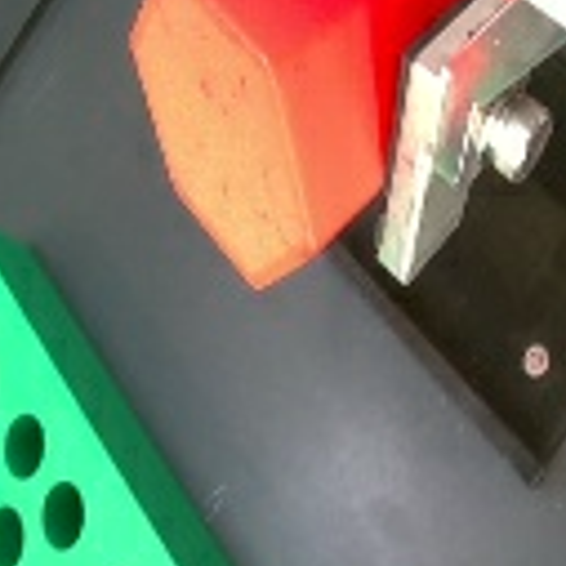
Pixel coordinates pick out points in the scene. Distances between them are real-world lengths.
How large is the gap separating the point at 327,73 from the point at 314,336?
8.60 inches

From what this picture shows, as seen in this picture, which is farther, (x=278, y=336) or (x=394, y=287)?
(x=278, y=336)

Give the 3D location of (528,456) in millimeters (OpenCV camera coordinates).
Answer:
(79, 42, 227)

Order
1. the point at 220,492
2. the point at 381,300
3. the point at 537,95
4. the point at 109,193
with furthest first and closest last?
1. the point at 109,193
2. the point at 220,492
3. the point at 537,95
4. the point at 381,300

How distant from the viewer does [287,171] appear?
118 millimetres

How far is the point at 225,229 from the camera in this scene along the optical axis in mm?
141

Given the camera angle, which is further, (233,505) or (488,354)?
(233,505)

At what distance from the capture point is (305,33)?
11.2 centimetres

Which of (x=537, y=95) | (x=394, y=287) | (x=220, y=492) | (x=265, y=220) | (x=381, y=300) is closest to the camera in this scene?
(x=265, y=220)

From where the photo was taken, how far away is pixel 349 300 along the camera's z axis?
0.325 meters

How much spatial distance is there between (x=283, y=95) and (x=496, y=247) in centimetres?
21.2

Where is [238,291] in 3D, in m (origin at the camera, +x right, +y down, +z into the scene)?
(-0.022, 0.003, 0.344)

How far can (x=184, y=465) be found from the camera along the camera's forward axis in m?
0.339

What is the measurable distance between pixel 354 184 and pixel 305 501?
0.211m

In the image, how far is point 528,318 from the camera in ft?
0.962

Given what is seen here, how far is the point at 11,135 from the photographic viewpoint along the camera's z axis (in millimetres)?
404

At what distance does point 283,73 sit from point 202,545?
237 mm

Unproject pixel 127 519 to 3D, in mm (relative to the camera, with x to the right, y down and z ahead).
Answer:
(-65, 74, 290)

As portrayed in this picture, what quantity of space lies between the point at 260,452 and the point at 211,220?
19.8cm

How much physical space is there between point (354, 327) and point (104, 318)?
13.4 cm

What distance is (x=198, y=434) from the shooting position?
340 mm

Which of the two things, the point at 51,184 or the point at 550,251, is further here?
the point at 51,184

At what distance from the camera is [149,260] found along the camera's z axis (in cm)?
36.3
